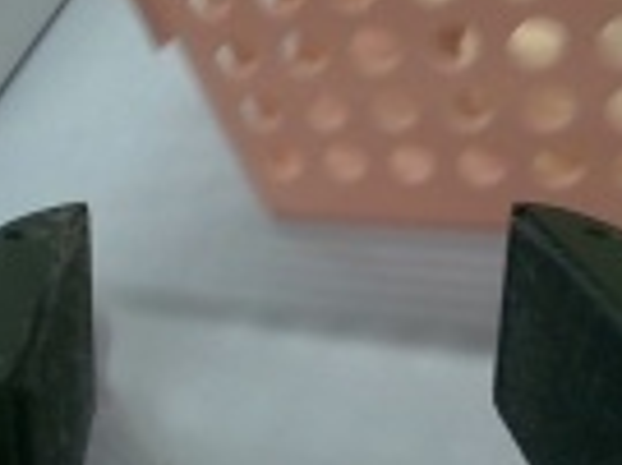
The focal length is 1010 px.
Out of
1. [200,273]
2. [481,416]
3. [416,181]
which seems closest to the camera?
[481,416]

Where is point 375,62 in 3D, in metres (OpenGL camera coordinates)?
(0.012, 0.032, -0.193)

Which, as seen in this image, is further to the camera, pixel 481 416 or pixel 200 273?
pixel 200 273

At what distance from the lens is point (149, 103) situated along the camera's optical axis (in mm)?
294

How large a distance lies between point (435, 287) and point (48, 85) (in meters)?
0.16

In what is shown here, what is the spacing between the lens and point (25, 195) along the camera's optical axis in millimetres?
280

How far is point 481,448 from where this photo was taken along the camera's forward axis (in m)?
0.19

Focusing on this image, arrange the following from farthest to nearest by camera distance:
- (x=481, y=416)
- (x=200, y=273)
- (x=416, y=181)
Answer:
(x=200, y=273) > (x=416, y=181) > (x=481, y=416)

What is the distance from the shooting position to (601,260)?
0.09 meters

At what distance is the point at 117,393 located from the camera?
0.22 m

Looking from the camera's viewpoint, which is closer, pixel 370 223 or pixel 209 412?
pixel 209 412

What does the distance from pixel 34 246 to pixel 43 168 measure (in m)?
0.20

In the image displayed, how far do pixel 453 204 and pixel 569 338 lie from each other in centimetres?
12.8

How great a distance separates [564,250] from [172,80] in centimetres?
22.1

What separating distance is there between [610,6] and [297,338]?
0.09 metres

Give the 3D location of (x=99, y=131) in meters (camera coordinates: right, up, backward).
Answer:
(-0.063, 0.030, -0.293)

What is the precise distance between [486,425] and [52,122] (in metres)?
0.17

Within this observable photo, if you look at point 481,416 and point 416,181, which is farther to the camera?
point 416,181

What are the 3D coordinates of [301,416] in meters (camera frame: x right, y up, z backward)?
(-0.002, -0.037, -0.202)

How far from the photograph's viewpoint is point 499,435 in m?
0.19

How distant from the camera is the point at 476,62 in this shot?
0.18 m

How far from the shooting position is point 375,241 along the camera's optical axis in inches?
9.06

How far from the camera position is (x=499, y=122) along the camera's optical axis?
194 mm
